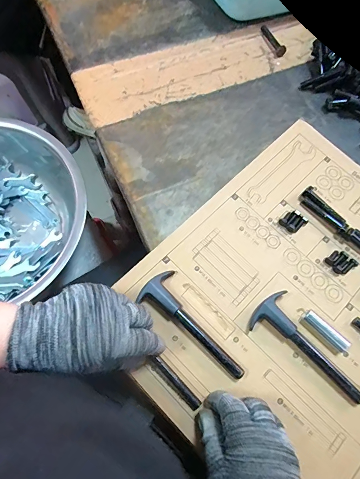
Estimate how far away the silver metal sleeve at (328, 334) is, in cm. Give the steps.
Edge pixels: (304, 314), (347, 351)
Physical size ~ 5.9 cm
Size in pixels = sqrt((347 - 304)**2 + (351 - 314)**2) = 57 px
Focal length ~ 340 px
Distance = focal length * physical size / size in pixels = 340 * 5.9 / 57 = 35.2 cm
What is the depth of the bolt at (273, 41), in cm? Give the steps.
Edge pixels: (260, 28), (284, 54)
Physical size ~ 5.5 cm
Size in pixels = sqrt((284 - 260)**2 + (54 - 28)**2) = 35 px
Distance = focal length * physical size / size in pixels = 340 * 5.5 / 35 = 53.4 cm
